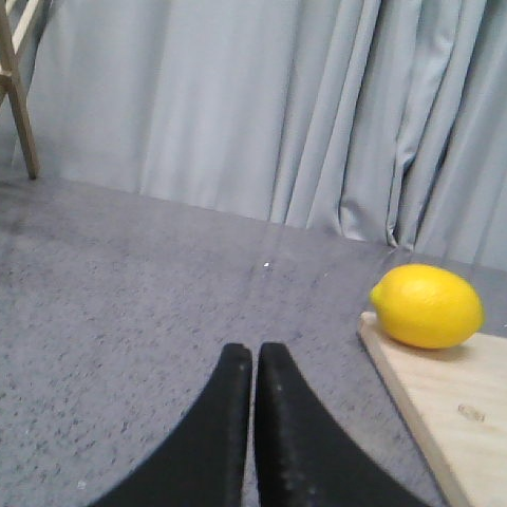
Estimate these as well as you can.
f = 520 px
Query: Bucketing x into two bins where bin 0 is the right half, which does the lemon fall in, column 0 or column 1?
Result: Column 0
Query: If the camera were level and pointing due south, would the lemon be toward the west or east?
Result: West
